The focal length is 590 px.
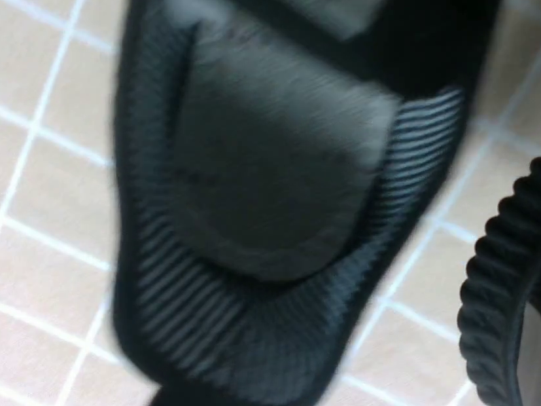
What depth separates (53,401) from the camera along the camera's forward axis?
27.0 centimetres

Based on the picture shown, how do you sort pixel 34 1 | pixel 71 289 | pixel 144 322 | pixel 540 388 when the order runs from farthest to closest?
pixel 71 289 > pixel 34 1 > pixel 144 322 > pixel 540 388

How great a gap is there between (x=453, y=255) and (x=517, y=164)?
42 mm

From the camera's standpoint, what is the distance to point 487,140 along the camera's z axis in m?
0.204

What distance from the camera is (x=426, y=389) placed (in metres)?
0.244

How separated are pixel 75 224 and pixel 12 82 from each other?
5.6 centimetres

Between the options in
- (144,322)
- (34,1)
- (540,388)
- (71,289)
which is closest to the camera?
(540,388)

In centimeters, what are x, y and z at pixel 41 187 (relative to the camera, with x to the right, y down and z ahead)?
(-8.6, -0.6, 23.2)

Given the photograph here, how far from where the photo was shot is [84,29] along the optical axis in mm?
209

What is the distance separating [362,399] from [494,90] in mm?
137

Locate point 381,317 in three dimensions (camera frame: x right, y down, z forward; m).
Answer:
(0.044, 0.046, 0.234)

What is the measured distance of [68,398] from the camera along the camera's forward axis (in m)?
0.268

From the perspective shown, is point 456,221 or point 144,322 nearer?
point 144,322

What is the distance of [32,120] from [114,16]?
0.164ft

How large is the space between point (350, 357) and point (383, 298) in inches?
1.18

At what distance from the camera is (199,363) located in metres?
0.138

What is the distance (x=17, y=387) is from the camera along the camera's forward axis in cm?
26.9

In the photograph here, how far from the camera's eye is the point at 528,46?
19.1 centimetres

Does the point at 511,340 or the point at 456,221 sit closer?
the point at 511,340

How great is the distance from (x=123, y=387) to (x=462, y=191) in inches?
6.49

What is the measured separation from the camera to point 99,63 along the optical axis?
0.212 meters

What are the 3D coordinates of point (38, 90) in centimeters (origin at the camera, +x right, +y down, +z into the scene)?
(-8.2, -4.0, 21.9)

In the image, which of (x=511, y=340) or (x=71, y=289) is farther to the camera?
(x=71, y=289)
